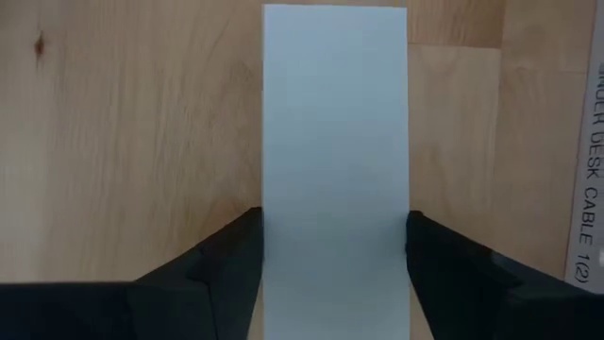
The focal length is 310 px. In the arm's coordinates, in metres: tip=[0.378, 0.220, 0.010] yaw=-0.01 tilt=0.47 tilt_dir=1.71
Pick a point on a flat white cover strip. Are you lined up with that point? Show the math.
Flat white cover strip: pixel (334, 142)
Spot straight below the gripper: (333, 223)
Offset right in the image ≈ 0.000 m
Offset up in the image ≈ 0.028 m
Image right, in the arm's axes = (cos(yaw), sin(yaw)) = (cos(-0.01), sin(-0.01)) = (1.000, -0.010)
Image up, in the arm's axes = (-sin(yaw), cos(yaw)) = (0.010, 1.000)
Move = offset right * image right + offset up * image up = 0.000 * (1.000, -0.010) + 0.028 * (0.010, 1.000) = (0.000, 0.028) m
New position = tip + move = (0.378, 0.220) + (0.000, 0.028) = (0.378, 0.248) m
Distance to move = sqrt(0.000^2 + 0.028^2) = 0.028 m
Lined up (within 0.02 m)? 0.028 >= 0.02, so no
